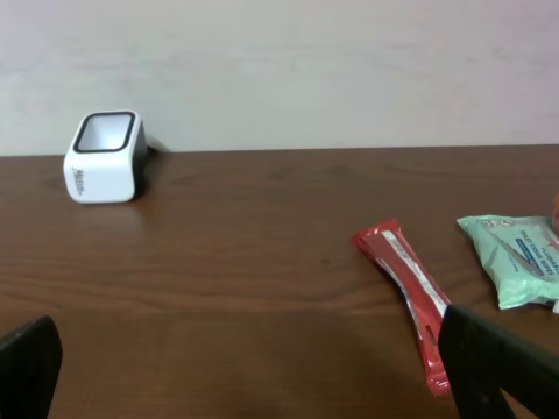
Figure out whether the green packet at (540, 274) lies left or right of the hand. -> With respect to the fingers, the green packet at (540, 274) is located on the right.
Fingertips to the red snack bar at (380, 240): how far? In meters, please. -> Distance from the claw tips to the red snack bar at (380, 240) is estimated at 0.314 meters.
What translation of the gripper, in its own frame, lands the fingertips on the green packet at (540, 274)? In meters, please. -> Measured from the fingertips in the gripper's frame, the green packet at (540, 274) lies 0.250 meters right, 0.110 meters down and 0.193 meters forward.
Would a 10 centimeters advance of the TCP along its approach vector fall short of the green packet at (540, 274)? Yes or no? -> Yes.
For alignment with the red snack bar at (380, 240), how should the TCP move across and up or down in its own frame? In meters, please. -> In the gripper's own frame, pointing the fingers straight at the red snack bar at (380, 240) calls for a shift of 0.137 meters right and 0.114 meters down.
